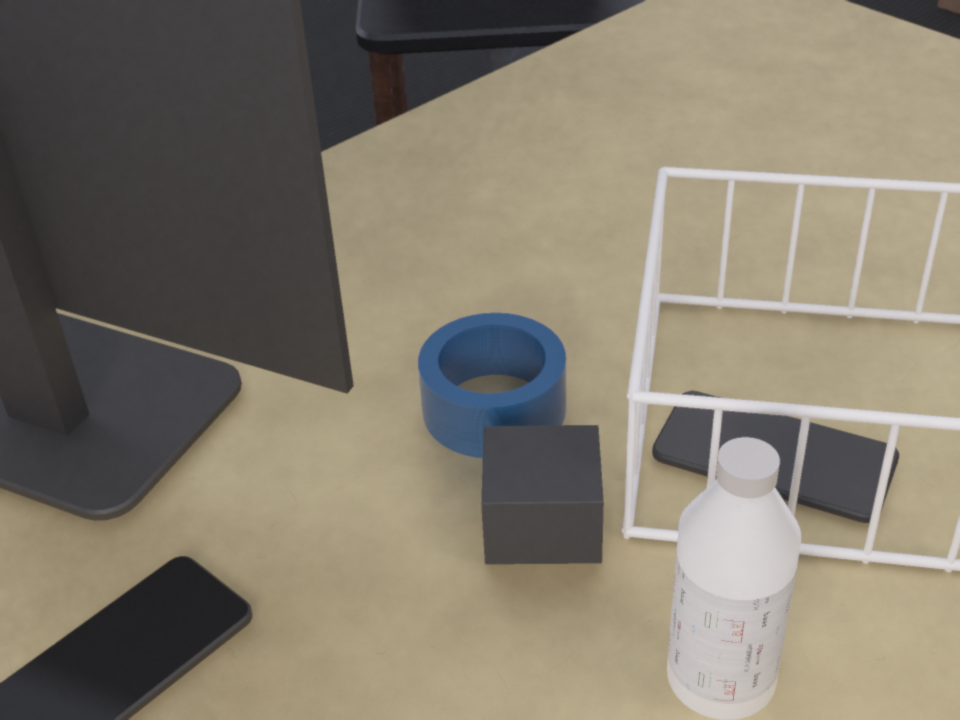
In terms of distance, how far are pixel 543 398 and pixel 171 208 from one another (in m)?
0.28

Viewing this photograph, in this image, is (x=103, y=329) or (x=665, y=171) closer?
(x=665, y=171)

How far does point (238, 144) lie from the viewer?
702 mm

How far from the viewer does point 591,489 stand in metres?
0.79

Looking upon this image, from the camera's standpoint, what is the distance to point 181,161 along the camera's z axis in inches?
28.72

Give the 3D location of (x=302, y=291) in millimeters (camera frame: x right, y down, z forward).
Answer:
(-104, -40, 751)

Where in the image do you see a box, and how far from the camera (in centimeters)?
[542,495], 78.4 centimeters

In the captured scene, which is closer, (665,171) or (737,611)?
(737,611)

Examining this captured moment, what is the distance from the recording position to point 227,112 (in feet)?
2.27

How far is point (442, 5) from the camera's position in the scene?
6.037ft

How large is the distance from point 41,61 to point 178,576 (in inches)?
12.71

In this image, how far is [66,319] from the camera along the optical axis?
40.18 inches

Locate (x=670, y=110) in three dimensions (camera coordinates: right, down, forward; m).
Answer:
(0.187, -0.245, 1.258)

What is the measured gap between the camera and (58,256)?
83.5 centimetres

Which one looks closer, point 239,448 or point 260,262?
point 260,262

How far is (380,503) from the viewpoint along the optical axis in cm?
86.3

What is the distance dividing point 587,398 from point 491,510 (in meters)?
0.18

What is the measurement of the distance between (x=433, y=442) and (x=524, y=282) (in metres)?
0.20
